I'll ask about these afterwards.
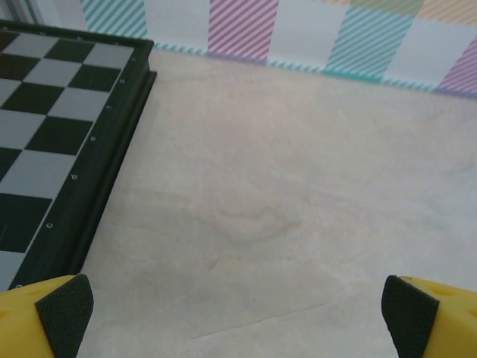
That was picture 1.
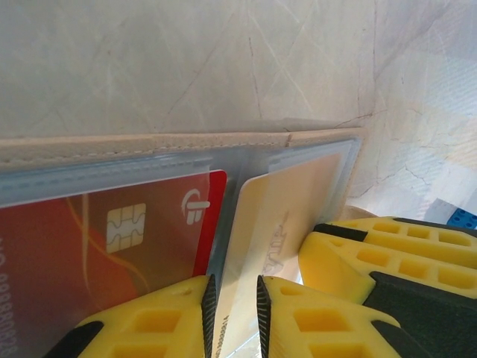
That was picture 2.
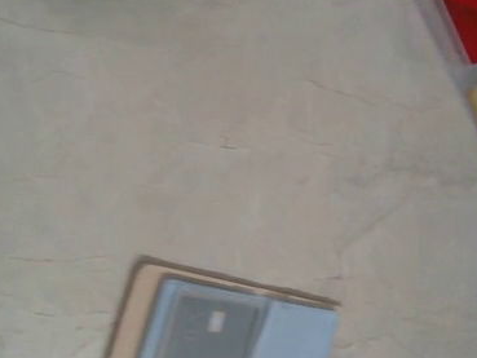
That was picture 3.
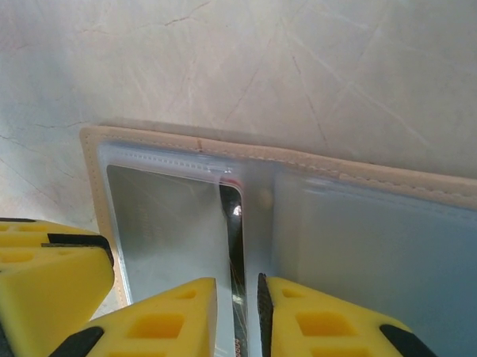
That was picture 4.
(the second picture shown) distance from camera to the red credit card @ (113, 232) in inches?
2.4
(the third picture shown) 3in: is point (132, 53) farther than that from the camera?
yes
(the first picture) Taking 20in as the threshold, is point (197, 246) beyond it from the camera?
no
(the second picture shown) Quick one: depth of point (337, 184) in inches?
5.1
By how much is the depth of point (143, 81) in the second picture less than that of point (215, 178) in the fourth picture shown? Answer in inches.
1.6
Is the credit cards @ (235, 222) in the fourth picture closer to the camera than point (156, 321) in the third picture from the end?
no
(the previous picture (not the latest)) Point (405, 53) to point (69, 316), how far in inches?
10.1
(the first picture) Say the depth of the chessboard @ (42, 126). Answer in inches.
9.4
